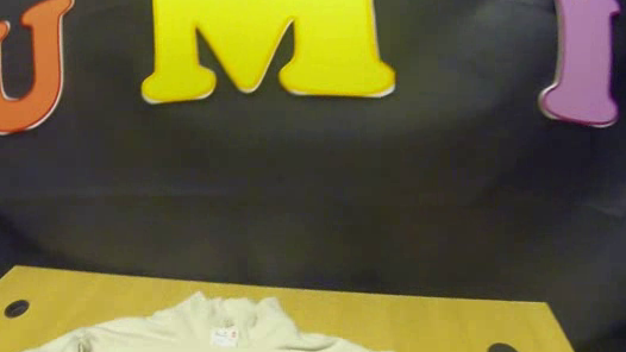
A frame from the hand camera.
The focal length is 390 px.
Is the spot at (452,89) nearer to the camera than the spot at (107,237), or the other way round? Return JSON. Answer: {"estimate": "spot at (452,89)"}
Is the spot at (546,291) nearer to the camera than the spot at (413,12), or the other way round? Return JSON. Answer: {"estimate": "spot at (413,12)"}
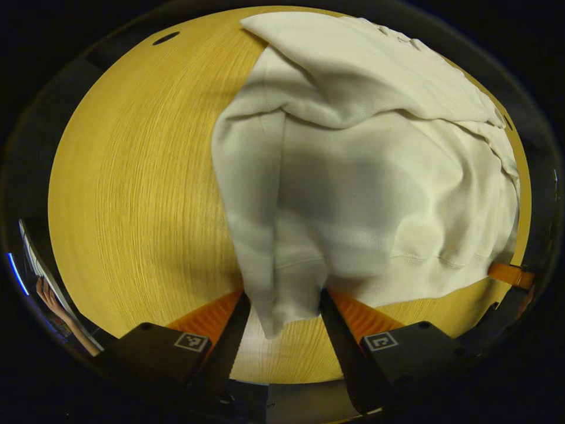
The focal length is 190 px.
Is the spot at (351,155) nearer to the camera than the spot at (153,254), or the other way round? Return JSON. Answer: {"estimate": "spot at (351,155)"}
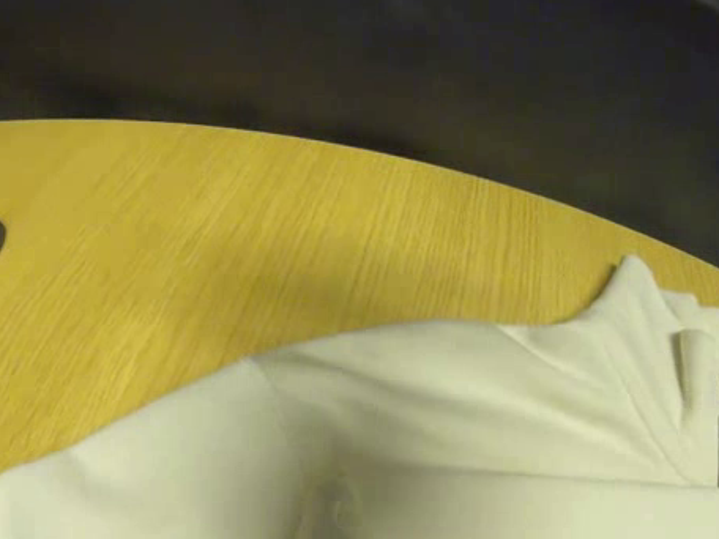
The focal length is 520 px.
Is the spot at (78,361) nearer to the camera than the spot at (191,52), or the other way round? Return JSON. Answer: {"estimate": "spot at (78,361)"}
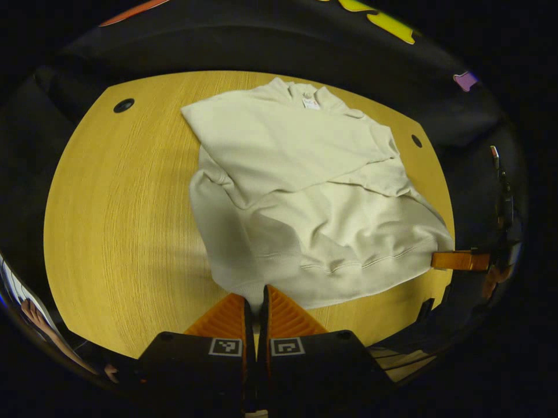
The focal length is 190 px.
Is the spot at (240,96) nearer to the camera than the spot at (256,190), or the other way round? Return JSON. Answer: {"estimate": "spot at (256,190)"}
